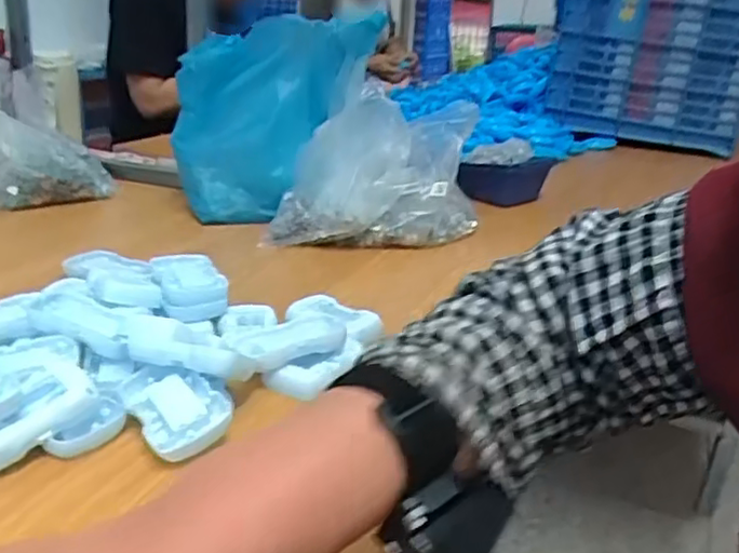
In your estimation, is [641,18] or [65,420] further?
[641,18]

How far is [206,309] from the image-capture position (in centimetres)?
63.7

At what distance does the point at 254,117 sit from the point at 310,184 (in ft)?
0.366

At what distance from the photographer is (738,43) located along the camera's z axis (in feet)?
5.093

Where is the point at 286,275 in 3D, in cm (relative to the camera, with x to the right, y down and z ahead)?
(-9.8, -0.1, 84.5)

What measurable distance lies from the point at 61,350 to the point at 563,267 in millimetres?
402

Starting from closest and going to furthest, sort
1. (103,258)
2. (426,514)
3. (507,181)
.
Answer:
(426,514), (103,258), (507,181)

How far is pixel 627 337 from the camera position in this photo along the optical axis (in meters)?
0.320

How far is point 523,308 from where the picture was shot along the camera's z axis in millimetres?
351

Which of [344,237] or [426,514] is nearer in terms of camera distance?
[426,514]

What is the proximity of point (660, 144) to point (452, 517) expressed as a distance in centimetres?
150.1

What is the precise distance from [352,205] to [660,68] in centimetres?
102.7

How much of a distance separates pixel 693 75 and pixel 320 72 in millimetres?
1030

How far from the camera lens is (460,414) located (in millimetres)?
319

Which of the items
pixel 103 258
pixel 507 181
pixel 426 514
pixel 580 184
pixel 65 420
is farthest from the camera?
pixel 580 184

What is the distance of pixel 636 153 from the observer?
1585mm

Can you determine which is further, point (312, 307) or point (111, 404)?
point (312, 307)

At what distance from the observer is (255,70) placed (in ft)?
3.002

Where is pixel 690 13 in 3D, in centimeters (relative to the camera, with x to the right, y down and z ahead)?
(68.9, -56.4, 152.3)

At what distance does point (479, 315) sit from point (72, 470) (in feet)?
0.964

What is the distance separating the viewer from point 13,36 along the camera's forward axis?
1.121 metres

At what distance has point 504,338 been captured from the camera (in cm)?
33.6

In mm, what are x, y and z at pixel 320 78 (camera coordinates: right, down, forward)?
(-63, -255, 914)
